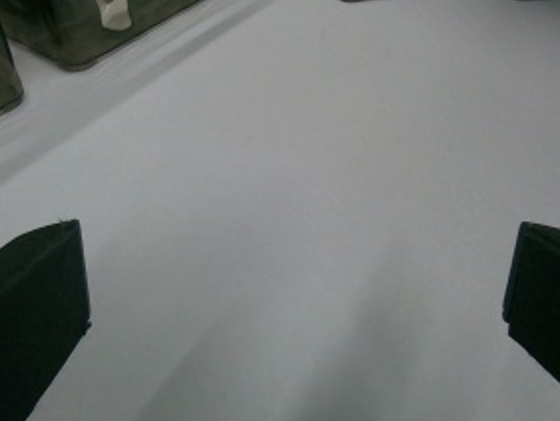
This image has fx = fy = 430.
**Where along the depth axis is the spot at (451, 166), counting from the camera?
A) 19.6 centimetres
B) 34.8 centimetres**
A)

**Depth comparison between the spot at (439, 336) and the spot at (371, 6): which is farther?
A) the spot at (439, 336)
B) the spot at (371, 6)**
B)

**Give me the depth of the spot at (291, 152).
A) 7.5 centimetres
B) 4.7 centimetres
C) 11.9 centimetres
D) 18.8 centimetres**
D)

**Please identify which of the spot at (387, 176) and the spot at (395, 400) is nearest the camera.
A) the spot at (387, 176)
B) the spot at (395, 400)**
B)

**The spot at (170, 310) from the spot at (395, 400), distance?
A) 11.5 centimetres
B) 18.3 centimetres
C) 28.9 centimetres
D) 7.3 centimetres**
D)

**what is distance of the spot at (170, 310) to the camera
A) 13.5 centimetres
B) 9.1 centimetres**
A)

